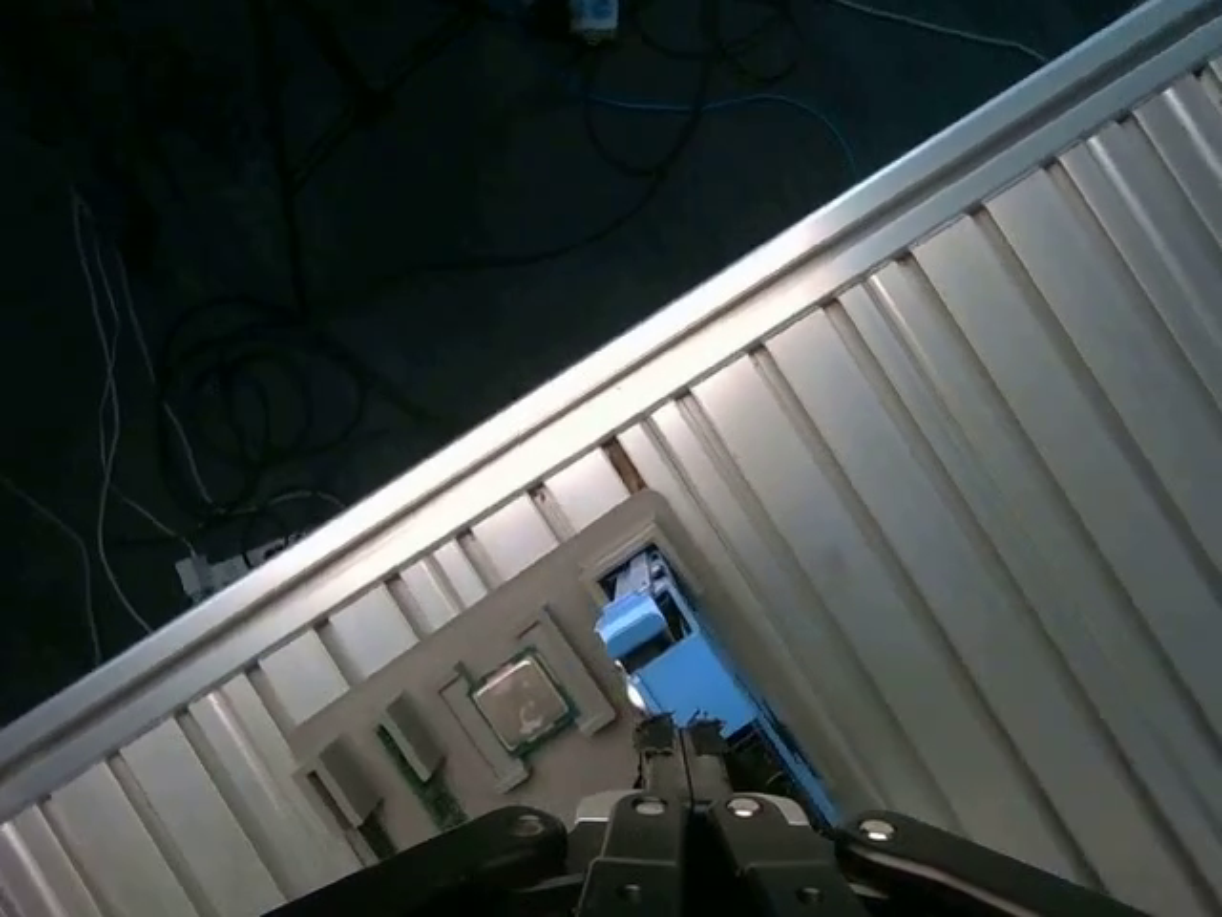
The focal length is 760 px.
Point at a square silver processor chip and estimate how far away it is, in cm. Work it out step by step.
Position in the image: (520, 702)
Edges: (500, 671), (542, 734)
Size in pixels = sqrt((542 - 500)^2 + (734 - 671)^2) = 76 px
Actual size: about 3.3 cm
Depth = focal length * actual size / size in pixels = 760 * 3.3 / 76 = 33.0 cm
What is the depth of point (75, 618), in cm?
119.3
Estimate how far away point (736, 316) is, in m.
0.346
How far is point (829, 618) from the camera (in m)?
0.343
